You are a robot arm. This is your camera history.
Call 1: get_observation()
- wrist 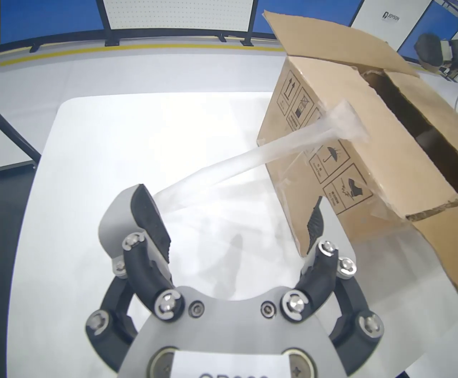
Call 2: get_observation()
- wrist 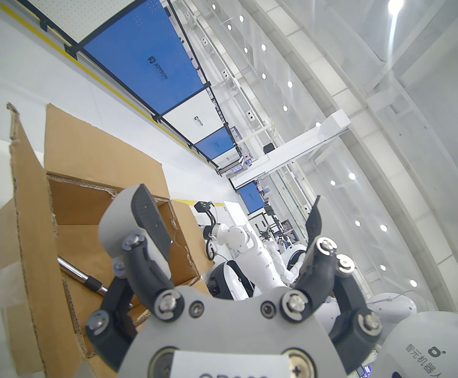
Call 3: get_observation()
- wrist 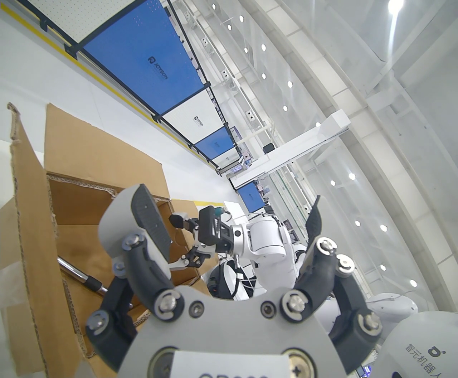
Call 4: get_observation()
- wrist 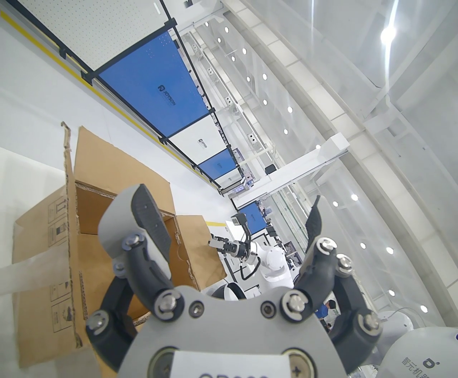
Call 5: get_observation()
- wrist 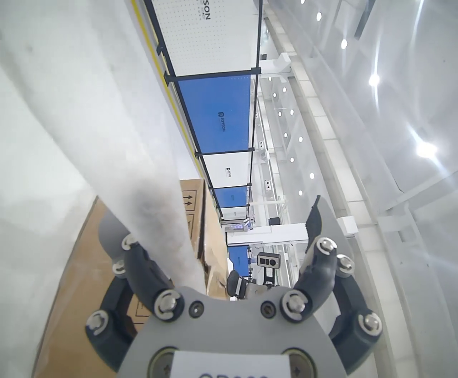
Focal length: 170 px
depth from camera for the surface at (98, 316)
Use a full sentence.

The estimated depth of the surface at (98, 316) from the camera is 6.5 cm.

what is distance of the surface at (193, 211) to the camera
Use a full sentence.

Looking through the camera, the surface at (193, 211) is about 22.3 cm away.

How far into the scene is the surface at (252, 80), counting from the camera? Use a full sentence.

In this image, the depth of the surface at (252, 80) is roughly 238.9 cm.

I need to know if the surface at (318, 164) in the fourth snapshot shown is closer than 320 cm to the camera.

no

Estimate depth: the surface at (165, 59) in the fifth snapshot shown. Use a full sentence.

The surface at (165, 59) in the fifth snapshot shown appears at a camera distance of 185.9 cm.

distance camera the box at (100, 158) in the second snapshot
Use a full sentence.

The camera depth at the box at (100, 158) in the second snapshot is 31.4 cm.

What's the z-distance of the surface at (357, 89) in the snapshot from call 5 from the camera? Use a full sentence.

Measured from the camera, the surface at (357, 89) in the snapshot from call 5 is 509.7 cm away.

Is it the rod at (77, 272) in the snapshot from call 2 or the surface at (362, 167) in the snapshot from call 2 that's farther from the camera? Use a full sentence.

Between the rod at (77, 272) in the snapshot from call 2 and the surface at (362, 167) in the snapshot from call 2, the object deeper in the scene is the surface at (362, 167) in the snapshot from call 2.

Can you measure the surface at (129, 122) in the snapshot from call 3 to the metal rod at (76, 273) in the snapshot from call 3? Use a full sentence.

The segment joining the surface at (129, 122) in the snapshot from call 3 and the metal rod at (76, 273) in the snapshot from call 3 has a length of 217.5 cm.

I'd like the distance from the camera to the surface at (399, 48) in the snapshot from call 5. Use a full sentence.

In camera coordinates, the surface at (399, 48) in the snapshot from call 5 has a depth of 333.3 cm.

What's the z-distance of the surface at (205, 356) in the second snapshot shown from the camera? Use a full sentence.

The z-distance from the camera to the surface at (205, 356) in the second snapshot shown is 4.9 cm.

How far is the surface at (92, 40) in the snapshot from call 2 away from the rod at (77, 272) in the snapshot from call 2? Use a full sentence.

The surface at (92, 40) in the snapshot from call 2 and the rod at (77, 272) in the snapshot from call 2 are 235.9 cm apart.

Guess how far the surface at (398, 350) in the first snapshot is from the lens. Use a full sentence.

By my estimate, the surface at (398, 350) in the first snapshot is 20.0 cm from the camera.

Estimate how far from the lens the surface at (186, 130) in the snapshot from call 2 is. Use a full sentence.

The range from the camera to the surface at (186, 130) in the snapshot from call 2 is 346.6 cm.

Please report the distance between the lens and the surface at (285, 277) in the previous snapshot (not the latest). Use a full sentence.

The camera sees the surface at (285, 277) in the previous snapshot (not the latest) at a depth of 54.8 cm.

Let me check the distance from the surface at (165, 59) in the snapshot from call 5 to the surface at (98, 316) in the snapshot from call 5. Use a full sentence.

Between the surface at (165, 59) in the snapshot from call 5 and the surface at (98, 316) in the snapshot from call 5, the distance is 245.1 cm.

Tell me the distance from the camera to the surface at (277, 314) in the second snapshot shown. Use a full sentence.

From where the picture was taken, the surface at (277, 314) in the second snapshot shown is about 5.8 cm away.

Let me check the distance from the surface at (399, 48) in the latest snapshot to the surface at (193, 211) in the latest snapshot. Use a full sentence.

The vector from the surface at (399, 48) in the latest snapshot to the surface at (193, 211) in the latest snapshot has a length of 585.6 cm.

